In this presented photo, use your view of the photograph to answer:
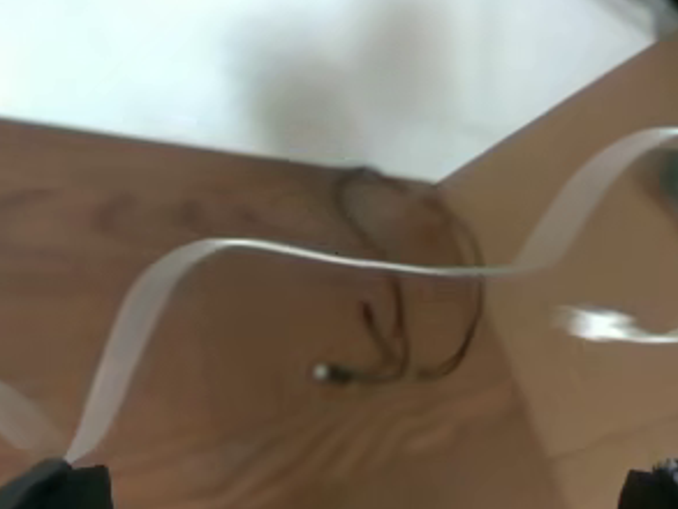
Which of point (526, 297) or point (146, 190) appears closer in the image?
point (146, 190)

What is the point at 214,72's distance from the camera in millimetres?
666

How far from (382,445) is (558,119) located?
496mm

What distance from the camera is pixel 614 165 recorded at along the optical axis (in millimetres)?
931

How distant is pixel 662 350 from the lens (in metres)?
0.888

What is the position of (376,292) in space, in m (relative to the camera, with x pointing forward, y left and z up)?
(0.876, -0.043, -0.044)

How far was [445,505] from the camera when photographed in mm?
791

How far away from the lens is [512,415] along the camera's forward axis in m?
0.959

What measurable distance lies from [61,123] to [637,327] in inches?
26.98

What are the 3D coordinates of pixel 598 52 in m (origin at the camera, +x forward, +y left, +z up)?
(0.881, -0.310, 0.242)

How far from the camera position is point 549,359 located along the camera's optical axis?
0.980 m

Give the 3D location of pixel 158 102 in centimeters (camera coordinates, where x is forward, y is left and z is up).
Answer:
(68.2, 16.2, 13.7)

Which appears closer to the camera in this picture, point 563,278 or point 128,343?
point 128,343

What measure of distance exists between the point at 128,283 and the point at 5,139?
0.500ft

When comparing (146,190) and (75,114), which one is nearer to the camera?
(75,114)

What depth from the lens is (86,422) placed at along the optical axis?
0.559 metres

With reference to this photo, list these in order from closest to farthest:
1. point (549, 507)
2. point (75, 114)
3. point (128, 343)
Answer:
point (128, 343) → point (75, 114) → point (549, 507)

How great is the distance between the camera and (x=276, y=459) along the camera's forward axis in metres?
0.665

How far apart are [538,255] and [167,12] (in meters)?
0.607

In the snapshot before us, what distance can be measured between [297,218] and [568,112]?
1.316ft

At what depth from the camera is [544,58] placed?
0.854 metres

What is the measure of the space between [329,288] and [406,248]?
0.571ft

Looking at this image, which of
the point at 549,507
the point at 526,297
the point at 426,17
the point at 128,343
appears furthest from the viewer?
the point at 526,297
